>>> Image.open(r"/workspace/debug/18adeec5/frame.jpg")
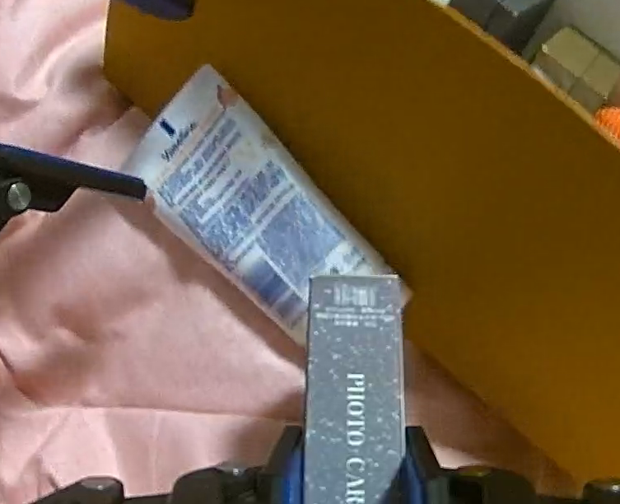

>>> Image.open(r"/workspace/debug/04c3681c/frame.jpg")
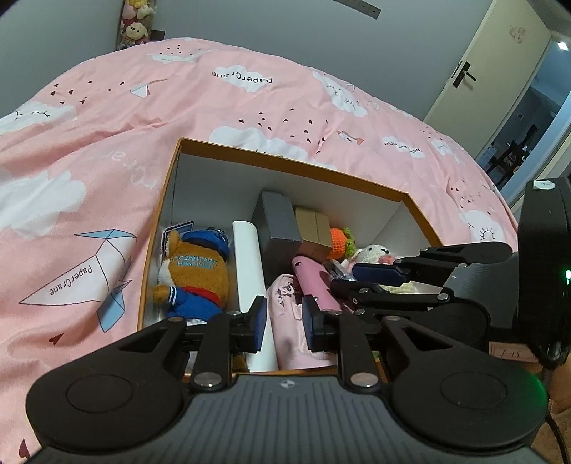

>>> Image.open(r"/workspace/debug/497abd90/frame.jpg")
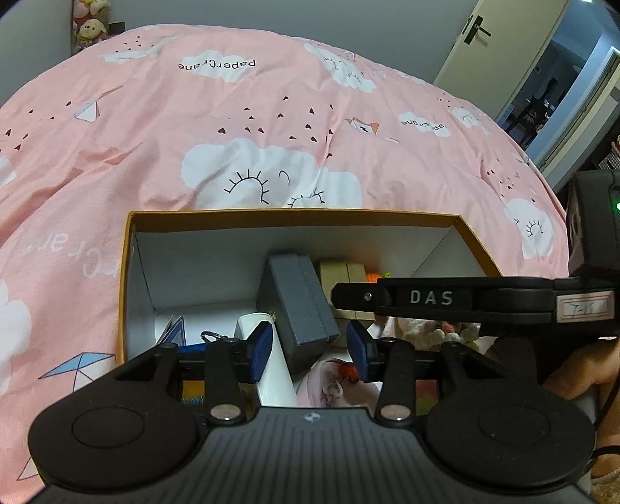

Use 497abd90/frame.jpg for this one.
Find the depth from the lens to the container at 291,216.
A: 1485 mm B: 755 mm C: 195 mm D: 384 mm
C
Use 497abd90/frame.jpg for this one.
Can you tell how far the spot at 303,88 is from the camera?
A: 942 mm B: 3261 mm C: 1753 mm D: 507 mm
D
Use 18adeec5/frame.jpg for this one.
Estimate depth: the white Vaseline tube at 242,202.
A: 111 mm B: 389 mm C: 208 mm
C
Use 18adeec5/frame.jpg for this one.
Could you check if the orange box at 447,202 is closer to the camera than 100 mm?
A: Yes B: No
B
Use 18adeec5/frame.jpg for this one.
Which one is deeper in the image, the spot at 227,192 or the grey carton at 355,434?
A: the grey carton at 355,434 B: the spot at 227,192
B
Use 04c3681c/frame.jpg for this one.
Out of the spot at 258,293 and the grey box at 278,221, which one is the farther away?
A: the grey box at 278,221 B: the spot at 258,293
A
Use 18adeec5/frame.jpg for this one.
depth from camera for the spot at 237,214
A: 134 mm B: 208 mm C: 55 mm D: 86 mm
B
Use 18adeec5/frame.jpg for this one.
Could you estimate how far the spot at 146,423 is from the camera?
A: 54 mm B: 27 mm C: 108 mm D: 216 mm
D
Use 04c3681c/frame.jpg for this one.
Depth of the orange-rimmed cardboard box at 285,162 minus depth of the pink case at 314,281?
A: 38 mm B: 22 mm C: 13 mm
A
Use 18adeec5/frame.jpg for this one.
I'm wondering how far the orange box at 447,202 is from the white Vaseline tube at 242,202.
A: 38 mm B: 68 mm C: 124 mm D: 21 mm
B
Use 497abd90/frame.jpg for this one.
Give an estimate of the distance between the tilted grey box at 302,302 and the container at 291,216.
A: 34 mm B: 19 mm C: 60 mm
C
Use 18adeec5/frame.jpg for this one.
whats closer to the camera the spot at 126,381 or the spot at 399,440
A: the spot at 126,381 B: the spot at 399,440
B
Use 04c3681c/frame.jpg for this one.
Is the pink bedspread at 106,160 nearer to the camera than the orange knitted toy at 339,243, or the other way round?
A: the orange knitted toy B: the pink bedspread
B
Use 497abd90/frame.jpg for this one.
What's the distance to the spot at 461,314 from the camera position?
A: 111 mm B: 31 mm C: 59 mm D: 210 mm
A
